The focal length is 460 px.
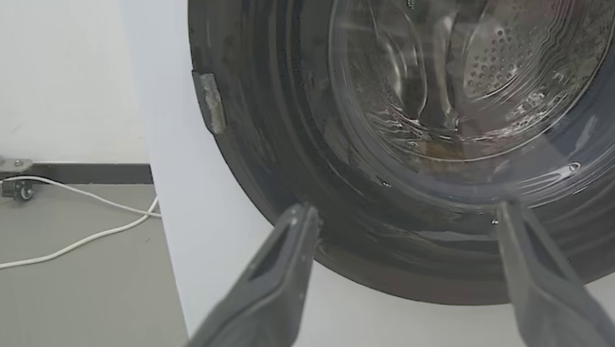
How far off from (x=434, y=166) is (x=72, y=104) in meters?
0.926

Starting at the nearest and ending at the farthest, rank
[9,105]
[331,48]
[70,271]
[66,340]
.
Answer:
[331,48] → [66,340] → [70,271] → [9,105]

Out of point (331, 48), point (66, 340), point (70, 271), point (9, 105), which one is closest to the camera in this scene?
point (331, 48)

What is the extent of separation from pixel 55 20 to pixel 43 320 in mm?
572

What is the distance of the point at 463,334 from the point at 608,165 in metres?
0.279

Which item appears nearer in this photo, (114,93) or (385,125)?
(385,125)

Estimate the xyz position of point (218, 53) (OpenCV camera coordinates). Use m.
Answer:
(-0.061, -0.086, 0.358)

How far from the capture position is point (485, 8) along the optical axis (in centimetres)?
39.3

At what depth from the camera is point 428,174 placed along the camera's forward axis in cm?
45.4

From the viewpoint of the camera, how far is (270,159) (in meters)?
0.399

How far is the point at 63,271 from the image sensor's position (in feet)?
3.111

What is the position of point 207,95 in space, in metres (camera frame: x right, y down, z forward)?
(-0.070, -0.057, 0.366)

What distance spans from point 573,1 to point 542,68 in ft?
0.218

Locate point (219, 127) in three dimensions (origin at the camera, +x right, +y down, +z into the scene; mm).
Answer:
(-64, -35, 379)

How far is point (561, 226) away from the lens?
0.420 m

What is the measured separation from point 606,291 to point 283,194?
0.410 meters

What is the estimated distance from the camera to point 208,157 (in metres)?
0.433

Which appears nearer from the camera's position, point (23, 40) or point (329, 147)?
point (329, 147)

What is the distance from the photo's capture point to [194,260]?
0.498m

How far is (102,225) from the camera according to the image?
1.065 metres

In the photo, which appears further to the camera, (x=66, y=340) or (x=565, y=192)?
(x=66, y=340)

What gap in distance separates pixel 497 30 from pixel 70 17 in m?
0.899

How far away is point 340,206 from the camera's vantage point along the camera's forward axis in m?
0.426
